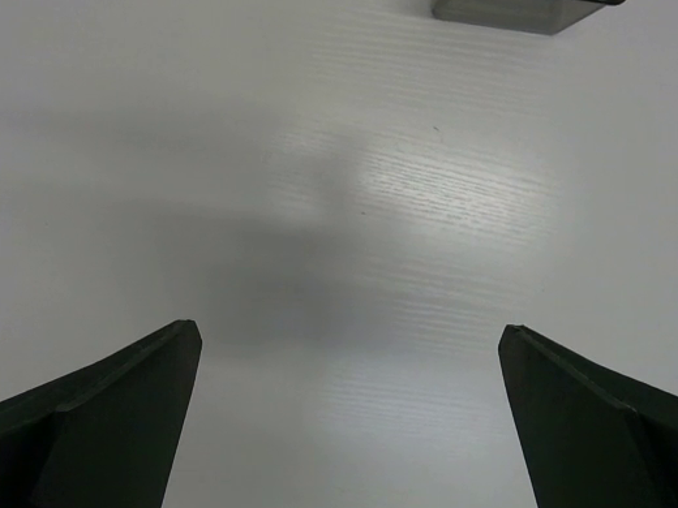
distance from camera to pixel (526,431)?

125 millimetres

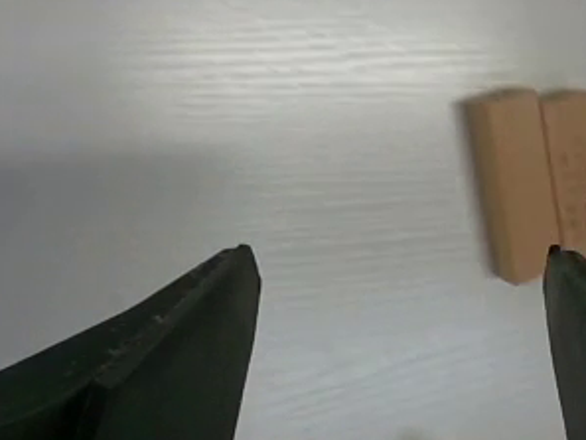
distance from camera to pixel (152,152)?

255 millimetres

